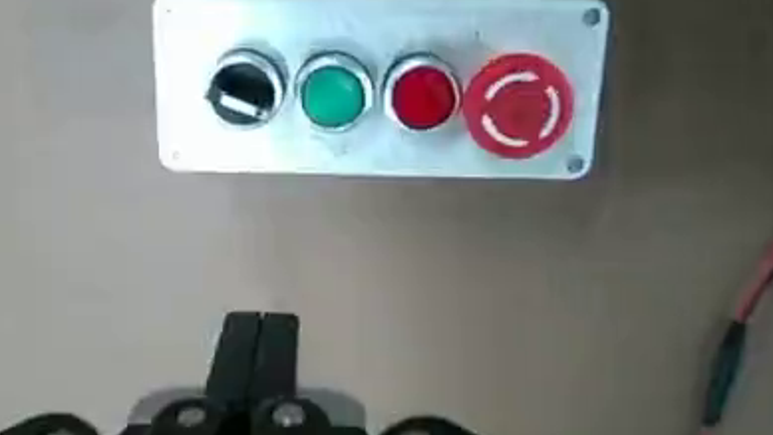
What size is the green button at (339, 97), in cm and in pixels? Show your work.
Real size ~ 2.3 cm
Edges: (301, 97), (364, 97)
Size in the image = 364 - 301 = 63 px
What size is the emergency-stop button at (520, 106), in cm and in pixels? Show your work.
Real size ~ 3.9 cm
Edges: (463, 106), (573, 106)
Size in the image = 573 - 463 = 110 px
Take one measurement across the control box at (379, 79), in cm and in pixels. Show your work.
Real size ~ 16.8 cm
Edges: (156, 76), (601, 83)
Size in the image = sqrt((601 - 156)**2 + (83 - 76)**2) = 445 px
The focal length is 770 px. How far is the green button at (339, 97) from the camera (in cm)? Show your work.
Distance = focal length * real size / size in the image = 770 * 2.3 / 63 = 28.1 cm
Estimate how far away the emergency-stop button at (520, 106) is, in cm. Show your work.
Distance = focal length * real size / size in the image = 770 * 3.9 / 110 = 27.3 cm
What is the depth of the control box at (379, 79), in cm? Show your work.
Distance = focal length * real size / size in the image = 770 * 16.8 / 445 = 29.1 cm
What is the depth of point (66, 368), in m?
0.411
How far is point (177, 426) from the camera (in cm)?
10.8
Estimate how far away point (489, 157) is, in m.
0.294
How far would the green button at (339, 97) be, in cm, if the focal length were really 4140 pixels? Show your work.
Distance = focal length * real size / size in the image = 4140 * 2.3 / 63 = 151.1 cm
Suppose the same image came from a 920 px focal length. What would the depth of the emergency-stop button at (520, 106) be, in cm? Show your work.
Distance = focal length * real size / size in the image = 920 * 3.9 / 110 = 32.6 cm
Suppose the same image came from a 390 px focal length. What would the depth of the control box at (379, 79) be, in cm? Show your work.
Distance = focal length * real size / size in the image = 390 * 16.8 / 445 = 14.7 cm
